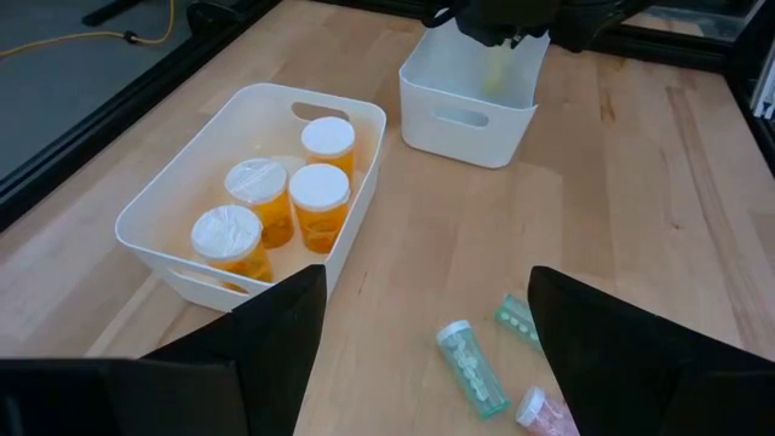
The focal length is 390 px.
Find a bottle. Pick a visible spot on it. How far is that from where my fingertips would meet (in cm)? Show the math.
Where the fingertips would meet: pixel (427, 290), depth: about 11.0 cm
Bottle: pixel (257, 179), depth: about 29.4 cm
Ahead = object depth - fingertip depth = 29.4 - 11.0 = 18.4 cm
Right of the fingertips: about -11.0 cm
Down from the fingertips: about -5.1 cm
Total distance = sqrt(ahead^2 + right^2 + down^2) = sqrt(18.4^2 + (-11.0)^2 + (-5.1)^2) = 22.0 cm
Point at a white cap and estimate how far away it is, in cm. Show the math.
Location: (319, 187)
Opposite edges: (290, 187), (348, 187)
Apparent size = 348 - 290 = 58 px
True size: about 4.3 cm
Depth = focal length * true size / apparent size = 390 * 4.3 / 58 = 28.9 cm
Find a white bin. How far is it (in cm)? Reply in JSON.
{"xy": [254, 127], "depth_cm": 37.3}
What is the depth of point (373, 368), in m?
0.279
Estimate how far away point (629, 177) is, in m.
0.428
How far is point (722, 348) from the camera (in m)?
0.062
